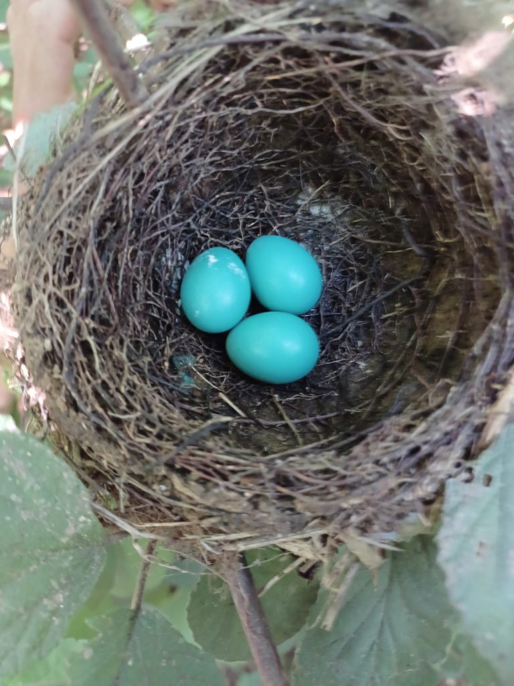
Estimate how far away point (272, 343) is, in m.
0.122
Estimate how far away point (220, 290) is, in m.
0.125
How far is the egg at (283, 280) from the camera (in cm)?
13.7
